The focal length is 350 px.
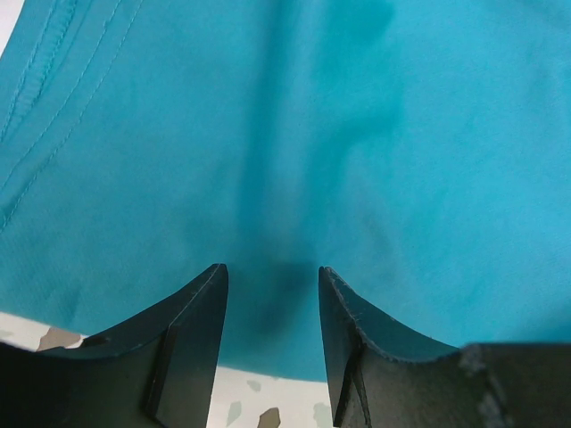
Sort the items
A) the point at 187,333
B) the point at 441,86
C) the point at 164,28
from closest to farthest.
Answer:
the point at 187,333 → the point at 164,28 → the point at 441,86

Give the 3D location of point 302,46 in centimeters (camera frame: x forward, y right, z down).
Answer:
(16.0, 0.5, -7.9)

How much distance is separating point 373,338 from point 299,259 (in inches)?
3.82

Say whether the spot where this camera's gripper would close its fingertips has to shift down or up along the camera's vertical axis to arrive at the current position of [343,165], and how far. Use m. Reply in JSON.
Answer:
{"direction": "up", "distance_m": 0.050}

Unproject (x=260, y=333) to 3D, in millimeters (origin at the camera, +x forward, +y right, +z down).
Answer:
(174, -15, 58)

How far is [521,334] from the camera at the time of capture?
191mm

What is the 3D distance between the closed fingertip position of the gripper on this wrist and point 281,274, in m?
0.023

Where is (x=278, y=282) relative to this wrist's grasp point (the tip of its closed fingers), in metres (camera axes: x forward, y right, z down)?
(0.023, 0.002, 0.008)

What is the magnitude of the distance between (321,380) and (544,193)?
0.514 feet

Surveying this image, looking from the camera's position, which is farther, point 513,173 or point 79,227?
point 513,173

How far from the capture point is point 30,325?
16.2 cm

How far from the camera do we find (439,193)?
0.586ft

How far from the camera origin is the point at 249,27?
155mm

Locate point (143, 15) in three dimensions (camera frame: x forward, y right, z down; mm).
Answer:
(148, -64, -87)

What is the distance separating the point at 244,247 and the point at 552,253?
0.554 ft

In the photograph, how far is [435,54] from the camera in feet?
0.558

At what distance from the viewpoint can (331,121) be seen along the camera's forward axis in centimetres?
16.7

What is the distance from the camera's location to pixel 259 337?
0.175 metres

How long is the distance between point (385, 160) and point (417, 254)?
5.2 centimetres

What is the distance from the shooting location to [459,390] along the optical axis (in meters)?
0.036

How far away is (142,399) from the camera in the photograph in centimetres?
6.0

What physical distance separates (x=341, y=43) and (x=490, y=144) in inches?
3.65

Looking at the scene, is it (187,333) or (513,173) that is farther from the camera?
(513,173)

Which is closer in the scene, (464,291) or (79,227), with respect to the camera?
(79,227)

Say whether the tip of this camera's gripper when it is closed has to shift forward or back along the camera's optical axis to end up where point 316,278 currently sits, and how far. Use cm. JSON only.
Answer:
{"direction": "forward", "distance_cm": 2.6}

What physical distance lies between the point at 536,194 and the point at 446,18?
0.339 feet

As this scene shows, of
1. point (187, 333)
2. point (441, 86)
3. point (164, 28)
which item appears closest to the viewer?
point (187, 333)
